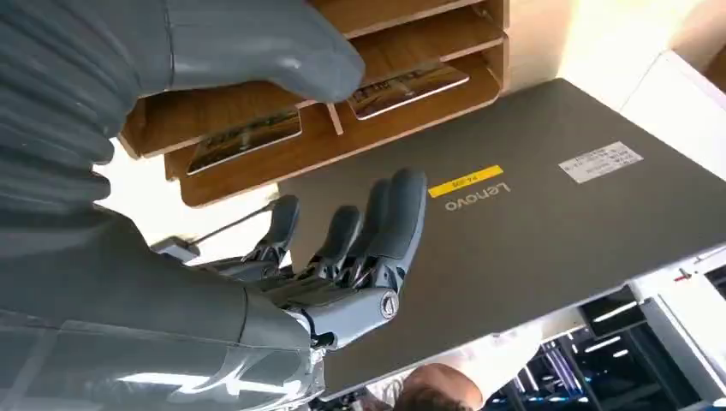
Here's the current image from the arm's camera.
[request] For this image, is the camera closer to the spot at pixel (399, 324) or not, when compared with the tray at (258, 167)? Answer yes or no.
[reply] no
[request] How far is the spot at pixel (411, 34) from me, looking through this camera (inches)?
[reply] 8.2 in
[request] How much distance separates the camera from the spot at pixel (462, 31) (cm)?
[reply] 20.4 cm
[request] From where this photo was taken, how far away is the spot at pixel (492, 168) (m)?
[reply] 0.356 m
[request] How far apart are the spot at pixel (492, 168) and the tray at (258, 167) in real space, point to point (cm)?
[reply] 23.5 cm
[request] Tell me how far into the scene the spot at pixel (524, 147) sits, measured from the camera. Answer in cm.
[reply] 36.7 cm
